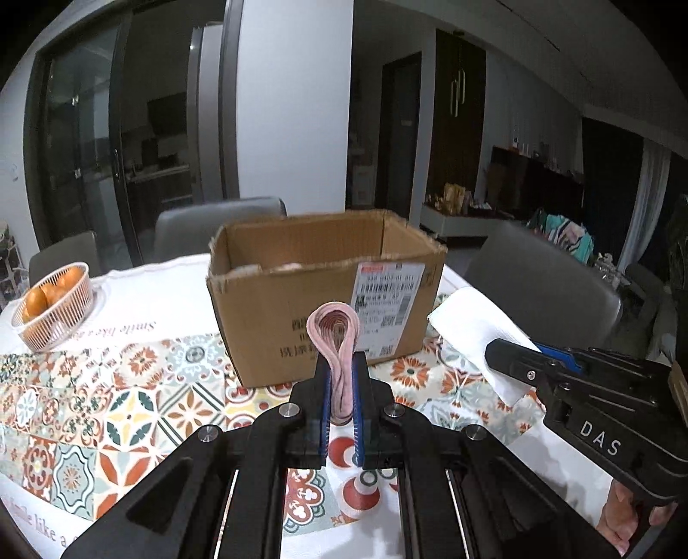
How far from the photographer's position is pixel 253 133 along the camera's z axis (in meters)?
1.09

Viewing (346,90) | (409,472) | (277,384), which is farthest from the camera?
(346,90)

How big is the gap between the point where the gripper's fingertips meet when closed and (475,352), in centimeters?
8.5

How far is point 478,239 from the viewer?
247.4cm

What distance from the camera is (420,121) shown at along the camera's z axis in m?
2.17

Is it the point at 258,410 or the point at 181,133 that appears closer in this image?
the point at 258,410

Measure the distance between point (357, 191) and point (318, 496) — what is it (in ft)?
11.75

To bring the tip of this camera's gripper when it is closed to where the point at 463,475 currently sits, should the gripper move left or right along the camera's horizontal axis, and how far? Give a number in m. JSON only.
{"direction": "right", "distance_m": 0.036}

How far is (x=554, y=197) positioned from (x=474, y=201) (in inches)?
64.50

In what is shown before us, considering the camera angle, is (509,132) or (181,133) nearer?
(509,132)

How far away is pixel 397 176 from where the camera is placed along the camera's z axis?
288.8 cm

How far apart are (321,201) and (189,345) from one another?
122.9cm

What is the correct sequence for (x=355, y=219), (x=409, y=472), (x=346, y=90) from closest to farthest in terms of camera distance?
(x=409, y=472) < (x=355, y=219) < (x=346, y=90)

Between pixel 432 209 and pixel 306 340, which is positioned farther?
pixel 432 209

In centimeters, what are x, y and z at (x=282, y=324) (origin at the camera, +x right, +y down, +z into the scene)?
(-5.4, 2.9, 23.8)

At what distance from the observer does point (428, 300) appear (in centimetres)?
28.4

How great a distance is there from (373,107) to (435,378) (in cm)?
367.8

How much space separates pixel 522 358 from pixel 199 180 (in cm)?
168.8

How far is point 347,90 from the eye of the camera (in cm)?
108.7

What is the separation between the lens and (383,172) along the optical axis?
10.492 feet

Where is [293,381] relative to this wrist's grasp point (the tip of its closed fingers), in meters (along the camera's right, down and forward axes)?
(-0.054, 0.067, 0.159)

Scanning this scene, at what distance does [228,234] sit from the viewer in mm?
312

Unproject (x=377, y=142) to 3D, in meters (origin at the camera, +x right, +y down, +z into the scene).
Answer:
(0.488, -2.024, 3.130)

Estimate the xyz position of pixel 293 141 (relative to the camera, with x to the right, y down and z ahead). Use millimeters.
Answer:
(-240, -769, 1175)

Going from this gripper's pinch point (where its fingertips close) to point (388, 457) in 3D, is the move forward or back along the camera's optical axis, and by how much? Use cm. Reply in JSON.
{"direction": "back", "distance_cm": 6.5}

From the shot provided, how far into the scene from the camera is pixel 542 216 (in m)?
1.02

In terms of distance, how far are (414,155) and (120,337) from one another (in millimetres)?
2837
